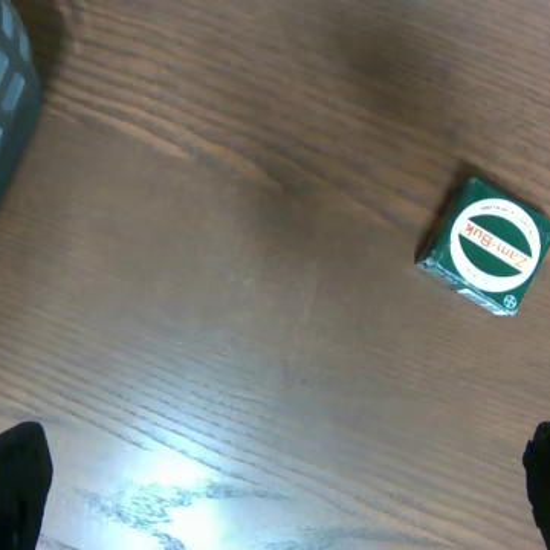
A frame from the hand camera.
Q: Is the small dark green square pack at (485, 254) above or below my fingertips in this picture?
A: above
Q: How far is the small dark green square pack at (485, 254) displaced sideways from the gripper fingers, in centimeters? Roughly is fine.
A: right 12 cm
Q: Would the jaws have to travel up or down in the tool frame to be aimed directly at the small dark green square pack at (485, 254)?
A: down
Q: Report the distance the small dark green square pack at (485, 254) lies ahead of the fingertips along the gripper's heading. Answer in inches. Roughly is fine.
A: around 8 in
